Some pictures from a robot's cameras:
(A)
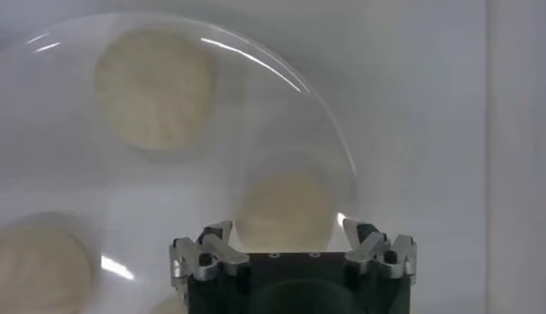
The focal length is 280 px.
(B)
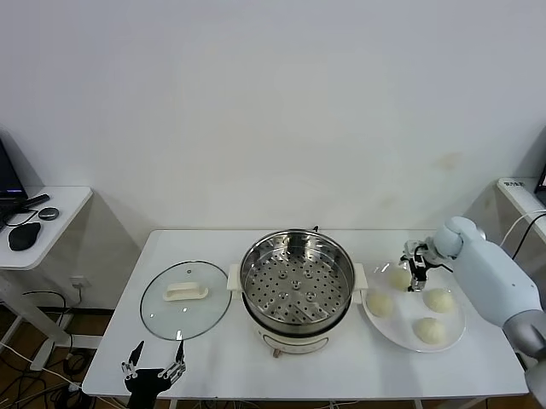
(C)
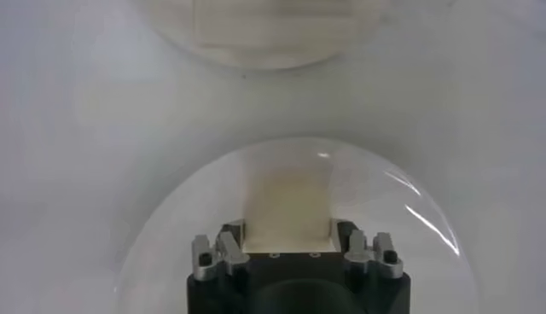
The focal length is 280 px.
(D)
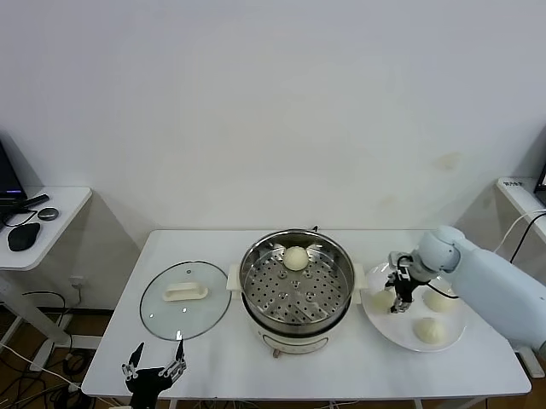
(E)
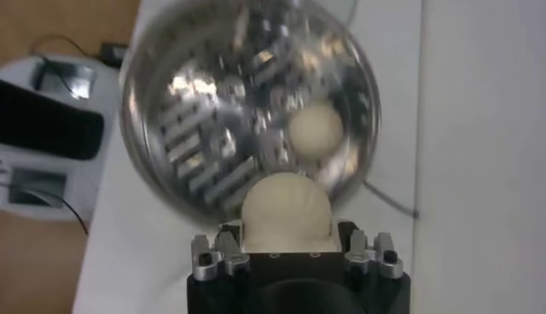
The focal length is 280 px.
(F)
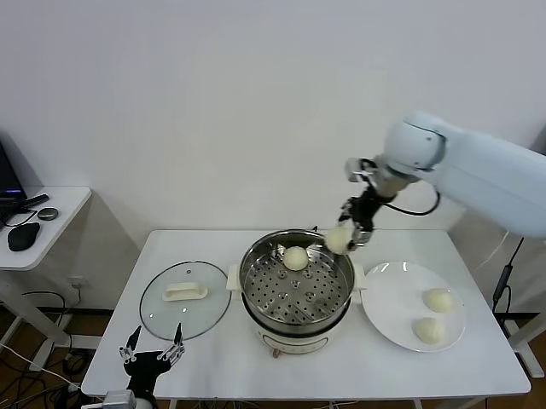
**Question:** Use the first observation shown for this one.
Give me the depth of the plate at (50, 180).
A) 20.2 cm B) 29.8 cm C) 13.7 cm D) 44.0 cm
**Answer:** A

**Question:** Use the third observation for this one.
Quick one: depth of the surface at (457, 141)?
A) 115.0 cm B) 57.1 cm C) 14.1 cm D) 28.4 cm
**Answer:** D

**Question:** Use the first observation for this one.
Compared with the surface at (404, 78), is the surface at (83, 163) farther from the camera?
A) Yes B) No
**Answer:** B

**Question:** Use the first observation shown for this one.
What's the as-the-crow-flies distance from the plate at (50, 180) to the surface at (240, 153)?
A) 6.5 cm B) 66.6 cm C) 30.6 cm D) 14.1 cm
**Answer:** D

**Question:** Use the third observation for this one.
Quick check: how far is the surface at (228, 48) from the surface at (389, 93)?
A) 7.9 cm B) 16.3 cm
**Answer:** B

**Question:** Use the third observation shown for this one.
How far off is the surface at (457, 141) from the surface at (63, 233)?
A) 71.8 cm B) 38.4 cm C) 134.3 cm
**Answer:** B

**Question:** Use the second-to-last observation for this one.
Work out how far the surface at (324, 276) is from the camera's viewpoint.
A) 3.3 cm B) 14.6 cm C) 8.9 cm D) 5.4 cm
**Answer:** B

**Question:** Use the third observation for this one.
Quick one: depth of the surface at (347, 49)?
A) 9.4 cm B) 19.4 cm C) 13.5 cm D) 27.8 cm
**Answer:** D

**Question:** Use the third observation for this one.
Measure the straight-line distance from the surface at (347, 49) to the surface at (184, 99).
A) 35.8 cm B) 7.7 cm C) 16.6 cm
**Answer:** C

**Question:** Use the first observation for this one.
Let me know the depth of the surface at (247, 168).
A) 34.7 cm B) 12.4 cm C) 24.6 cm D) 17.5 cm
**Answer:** C

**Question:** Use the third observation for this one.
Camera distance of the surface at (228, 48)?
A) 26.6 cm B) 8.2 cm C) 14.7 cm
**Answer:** A

